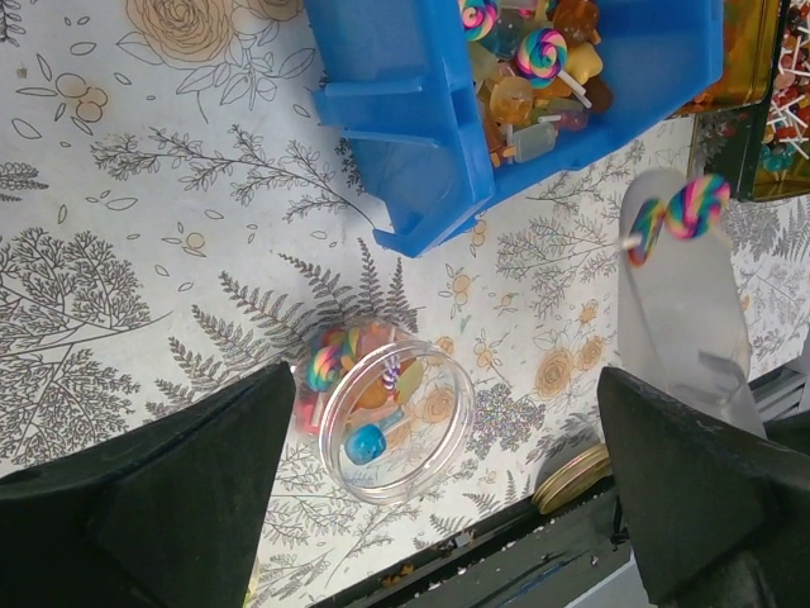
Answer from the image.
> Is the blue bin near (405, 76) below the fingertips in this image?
no
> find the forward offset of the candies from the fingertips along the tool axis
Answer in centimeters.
17.9
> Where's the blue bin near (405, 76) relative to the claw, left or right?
left
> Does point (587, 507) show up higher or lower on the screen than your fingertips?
lower
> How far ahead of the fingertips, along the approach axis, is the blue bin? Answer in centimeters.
9.6
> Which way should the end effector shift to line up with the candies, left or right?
right
